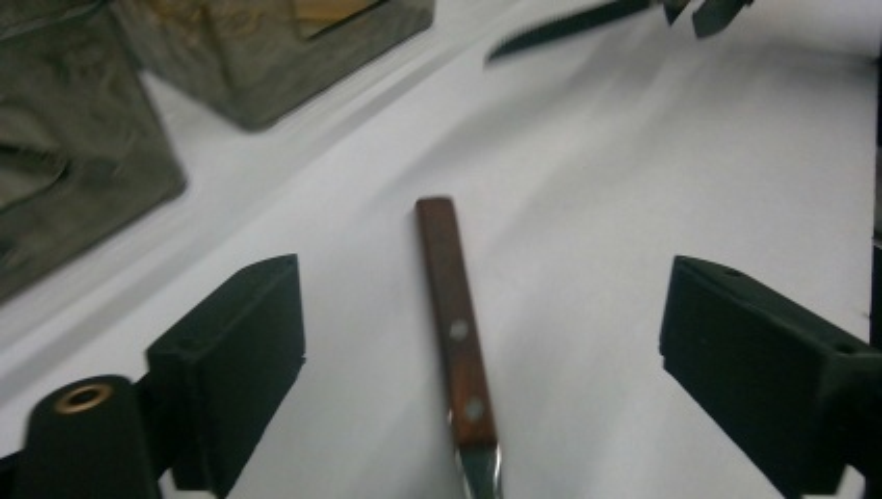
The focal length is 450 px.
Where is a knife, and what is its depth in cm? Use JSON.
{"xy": [479, 458], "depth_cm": 13.1}
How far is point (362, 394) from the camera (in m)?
0.144
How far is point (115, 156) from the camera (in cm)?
15.3
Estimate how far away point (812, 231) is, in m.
0.209
